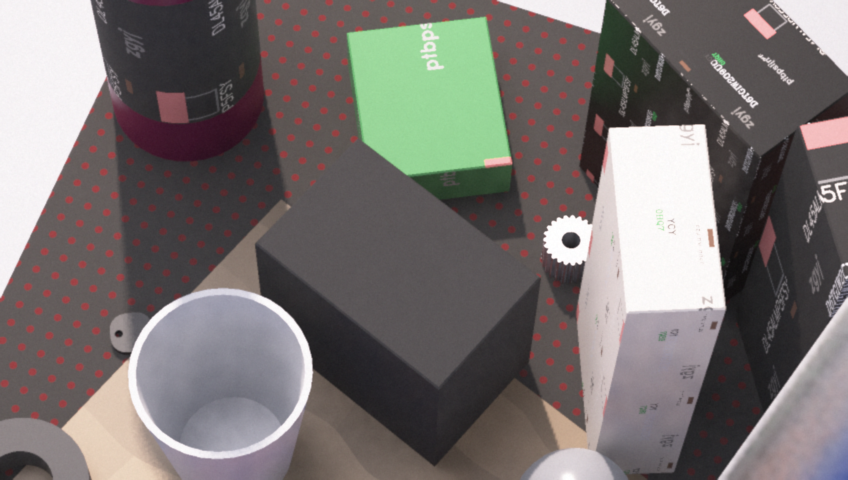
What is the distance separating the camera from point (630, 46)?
1.06m

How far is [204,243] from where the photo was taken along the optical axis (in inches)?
46.31

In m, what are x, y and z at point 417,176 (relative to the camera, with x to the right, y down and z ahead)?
(-0.003, -0.031, 1.161)

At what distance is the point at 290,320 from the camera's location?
1055mm

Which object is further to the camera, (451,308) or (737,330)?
(737,330)

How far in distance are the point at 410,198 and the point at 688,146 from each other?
14.8 cm

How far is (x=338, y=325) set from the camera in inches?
42.17

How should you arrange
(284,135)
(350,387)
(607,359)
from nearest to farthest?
(607,359) < (350,387) < (284,135)

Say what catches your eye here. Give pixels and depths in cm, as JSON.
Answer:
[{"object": "box", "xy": [649, 295], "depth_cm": 95.8}, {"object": "cup", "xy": [222, 385], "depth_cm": 112.7}]

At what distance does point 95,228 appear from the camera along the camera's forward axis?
1179 mm

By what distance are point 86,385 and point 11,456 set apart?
53 millimetres

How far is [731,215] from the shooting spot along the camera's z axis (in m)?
1.08

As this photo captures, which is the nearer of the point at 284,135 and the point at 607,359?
the point at 607,359

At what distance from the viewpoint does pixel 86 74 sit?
6.760ft

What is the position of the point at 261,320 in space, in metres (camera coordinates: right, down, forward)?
(-0.072, 0.036, 1.070)

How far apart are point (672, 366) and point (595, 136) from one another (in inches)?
7.09

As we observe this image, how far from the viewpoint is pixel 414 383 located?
1.06 meters

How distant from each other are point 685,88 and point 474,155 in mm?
157
